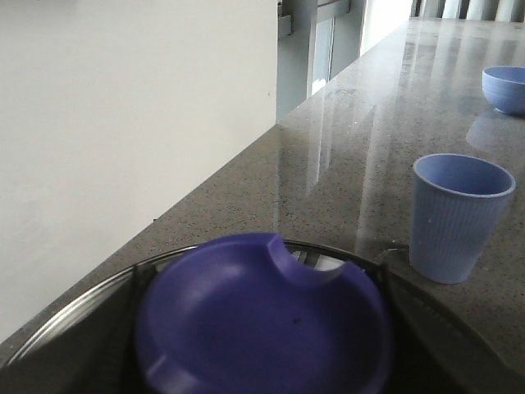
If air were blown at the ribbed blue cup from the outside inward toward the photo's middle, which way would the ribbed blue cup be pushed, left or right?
left
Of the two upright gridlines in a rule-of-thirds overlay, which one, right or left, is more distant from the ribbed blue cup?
left
